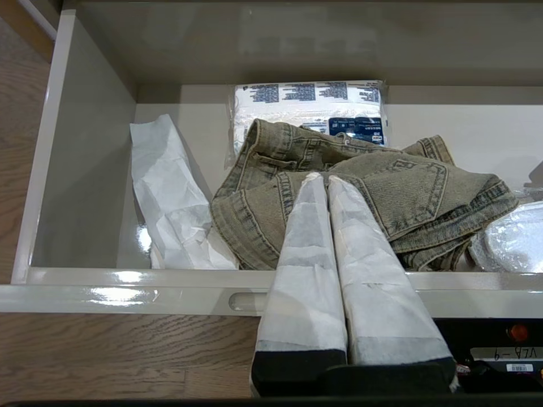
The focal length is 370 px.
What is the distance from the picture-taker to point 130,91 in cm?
49.5

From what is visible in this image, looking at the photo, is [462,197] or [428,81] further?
[428,81]

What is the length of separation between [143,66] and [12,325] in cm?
71.9

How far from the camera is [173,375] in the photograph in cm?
79.9

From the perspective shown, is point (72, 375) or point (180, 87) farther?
point (72, 375)

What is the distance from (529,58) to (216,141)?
0.40 m

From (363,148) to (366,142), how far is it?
0.045ft

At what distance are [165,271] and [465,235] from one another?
0.27m

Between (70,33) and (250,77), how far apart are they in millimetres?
207

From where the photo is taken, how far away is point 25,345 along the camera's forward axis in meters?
0.84

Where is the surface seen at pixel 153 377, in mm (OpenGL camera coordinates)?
(-251, -374, -801)

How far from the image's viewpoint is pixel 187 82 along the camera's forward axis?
0.51 meters

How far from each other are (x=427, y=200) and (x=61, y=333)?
2.801 feet

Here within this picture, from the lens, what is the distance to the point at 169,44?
1.419 feet

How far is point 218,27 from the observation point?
1.315ft

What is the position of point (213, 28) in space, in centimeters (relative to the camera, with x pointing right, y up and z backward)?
(-6.1, 18.8, -40.3)

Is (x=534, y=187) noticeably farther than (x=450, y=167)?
Yes

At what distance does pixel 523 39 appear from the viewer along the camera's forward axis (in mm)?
398

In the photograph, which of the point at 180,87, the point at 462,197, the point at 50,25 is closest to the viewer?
the point at 462,197

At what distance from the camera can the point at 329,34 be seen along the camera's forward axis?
40.3 cm

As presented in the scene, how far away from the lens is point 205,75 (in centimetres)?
49.5

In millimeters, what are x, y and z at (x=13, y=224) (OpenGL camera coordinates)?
(-609, -50, -910)

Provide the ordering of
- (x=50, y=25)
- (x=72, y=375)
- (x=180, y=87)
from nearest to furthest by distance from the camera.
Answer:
1. (x=50, y=25)
2. (x=180, y=87)
3. (x=72, y=375)
